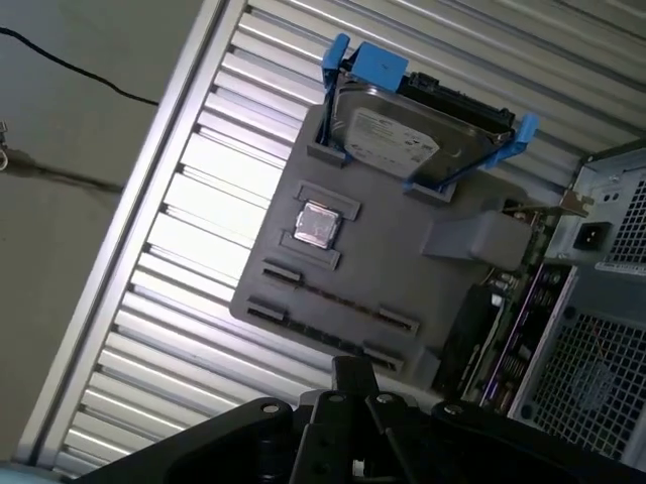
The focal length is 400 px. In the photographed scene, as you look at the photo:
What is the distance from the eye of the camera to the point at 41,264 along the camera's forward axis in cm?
114.6

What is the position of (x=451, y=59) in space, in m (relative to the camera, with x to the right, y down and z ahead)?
(0.119, -0.174, 0.368)

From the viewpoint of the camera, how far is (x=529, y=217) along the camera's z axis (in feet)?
0.971

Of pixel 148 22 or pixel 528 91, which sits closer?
pixel 528 91

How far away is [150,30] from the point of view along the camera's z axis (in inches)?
44.53

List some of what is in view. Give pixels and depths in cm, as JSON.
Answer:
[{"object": "ram", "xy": [339, 300], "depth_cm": 35.8}, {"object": "holder", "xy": [404, 272], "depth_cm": 36.0}]

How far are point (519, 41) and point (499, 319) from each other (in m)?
0.263

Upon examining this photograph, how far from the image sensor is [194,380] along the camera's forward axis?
365 mm

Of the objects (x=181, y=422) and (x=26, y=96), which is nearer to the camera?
(x=181, y=422)

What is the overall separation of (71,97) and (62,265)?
0.491 metres

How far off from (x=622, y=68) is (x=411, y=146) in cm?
26.4

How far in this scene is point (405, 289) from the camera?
1.181ft

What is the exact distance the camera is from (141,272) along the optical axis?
0.363m

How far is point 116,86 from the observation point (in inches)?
44.32

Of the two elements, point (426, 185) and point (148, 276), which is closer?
point (426, 185)

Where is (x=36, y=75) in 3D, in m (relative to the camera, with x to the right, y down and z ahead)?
(-0.829, -0.496, 1.139)

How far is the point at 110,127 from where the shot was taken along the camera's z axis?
1.147 meters

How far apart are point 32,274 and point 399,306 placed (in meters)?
1.207
